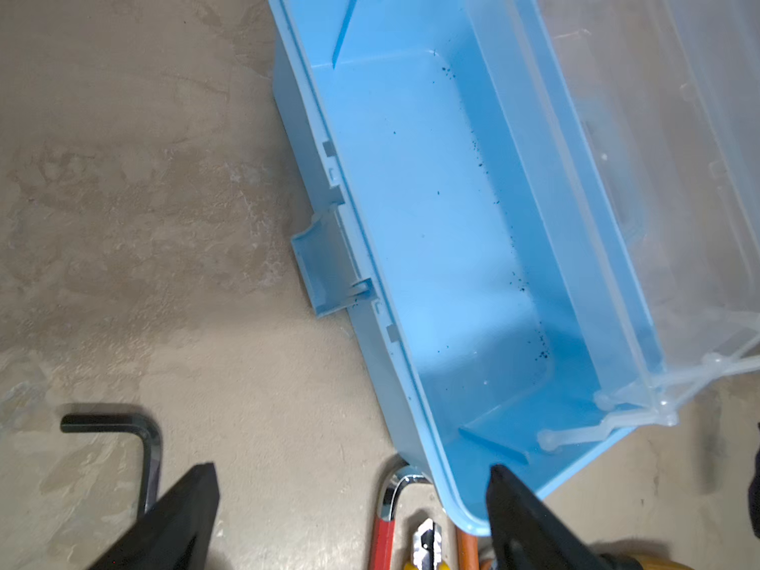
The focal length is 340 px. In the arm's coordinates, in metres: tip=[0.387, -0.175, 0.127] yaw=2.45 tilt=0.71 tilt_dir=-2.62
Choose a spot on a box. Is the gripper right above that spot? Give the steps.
Box: pixel (435, 235)
Where the gripper would land: (292, 421)
Error right in the image ≈ 0.096 m
Error up in the image ≈ 0.113 m
Image right, in the arm's axes = (cos(yaw), sin(yaw)) = (cos(2.45), sin(2.45)) = (-0.770, 0.638)
Image up, in the arm's axes = (-sin(yaw), cos(yaw)) = (-0.638, -0.770)
Move = error right × image right + error up × image up = 0.096 × (-0.770, 0.638) + 0.113 × (-0.638, -0.770) = (-0.146, -0.026) m
Target = tip + move = (0.387, -0.175) + (-0.146, -0.026) = (0.241, -0.201) m
Length of the move = √((-0.146)² + (-0.026)²) = 0.148 m
Lined up (within 0.02 m)? 0.148 ≥ 0.02, so no
